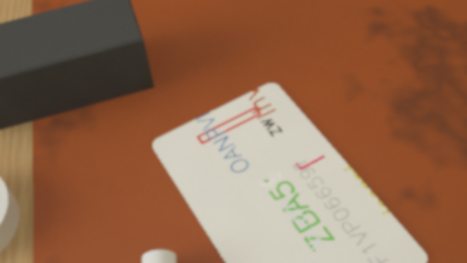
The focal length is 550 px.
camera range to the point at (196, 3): 24 centimeters.
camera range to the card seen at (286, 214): 18 centimeters.
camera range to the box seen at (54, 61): 19 centimeters.
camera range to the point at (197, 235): 18 centimeters.
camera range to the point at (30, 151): 20 centimeters.
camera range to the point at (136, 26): 20 centimeters.
